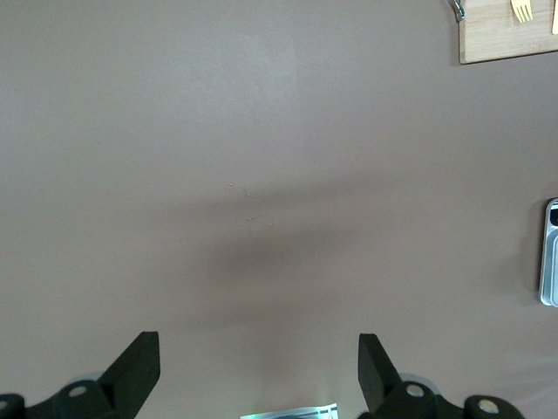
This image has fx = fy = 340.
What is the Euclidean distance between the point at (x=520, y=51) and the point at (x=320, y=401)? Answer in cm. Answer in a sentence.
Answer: Measured point to point, the point at (x=520, y=51) and the point at (x=320, y=401) are 70.3 cm apart.
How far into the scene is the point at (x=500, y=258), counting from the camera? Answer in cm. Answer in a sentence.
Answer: The distance from the camera to the point at (x=500, y=258) is 60.5 cm.
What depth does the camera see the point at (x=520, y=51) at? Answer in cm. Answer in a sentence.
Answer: The point at (x=520, y=51) has a depth from the camera of 50.7 cm.
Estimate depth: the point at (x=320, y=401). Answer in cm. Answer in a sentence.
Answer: From where the picture was taken, the point at (x=320, y=401) is about 67.2 cm away.
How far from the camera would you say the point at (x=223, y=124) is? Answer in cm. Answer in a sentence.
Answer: The distance from the camera to the point at (x=223, y=124) is 51.8 cm.
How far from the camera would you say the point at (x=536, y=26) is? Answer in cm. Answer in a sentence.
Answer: Relative to the camera, the point at (x=536, y=26) sits at a depth of 49.8 cm.
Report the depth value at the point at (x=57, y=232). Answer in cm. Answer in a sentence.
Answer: The estimated depth of the point at (x=57, y=232) from the camera is 55.1 cm.
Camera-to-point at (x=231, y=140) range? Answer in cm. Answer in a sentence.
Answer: The range from the camera to the point at (x=231, y=140) is 52.5 cm.
